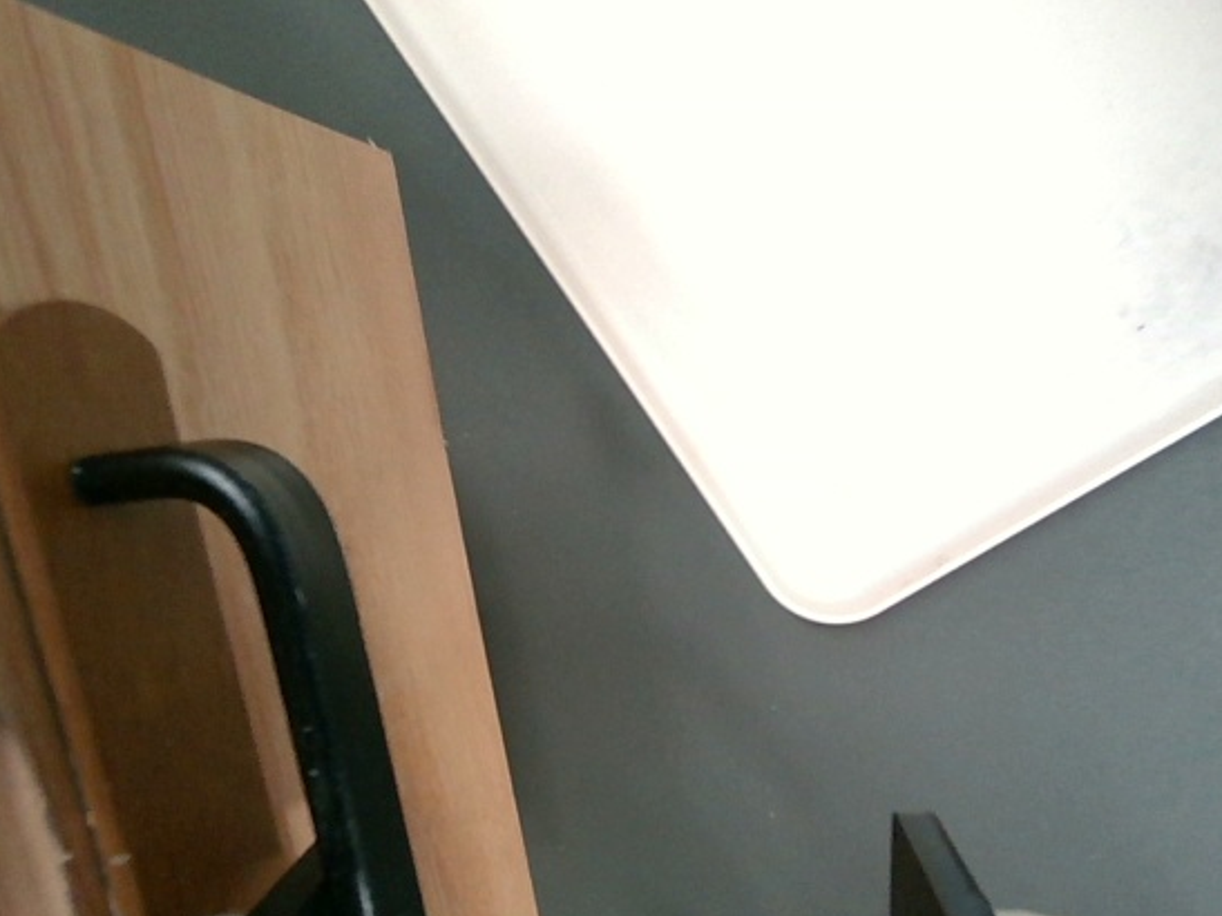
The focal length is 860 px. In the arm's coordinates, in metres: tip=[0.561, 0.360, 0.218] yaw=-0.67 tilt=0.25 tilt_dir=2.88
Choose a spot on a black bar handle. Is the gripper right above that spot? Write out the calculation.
Black bar handle: pixel (327, 716)
Spot straight below the gripper: (782, 540)
Offset right in the image: about -0.029 m
Offset up in the image: about 0.038 m (measured parallel to the ground, though from here the point appears below the landing spot)
Image right, in the arm's axes = (cos(yaw), sin(yaw)) = (cos(-0.67), sin(-0.67)) = (0.784, -0.621)
Image up, in the arm's axes = (-sin(yaw), cos(yaw)) = (0.621, 0.784)
Move = offset right * image right + offset up * image up = -0.029 * (0.784, -0.621) + 0.038 * (0.621, 0.784) = (0.001, 0.048) m
Target = tip + move = (0.561, 0.360) + (0.001, 0.048) = (0.562, 0.408) m
Length of the move = sqrt(0.001^2 + 0.048^2) = 0.048 m
Lined up (within 0.02 m)? 0.048 >= 0.02, so no
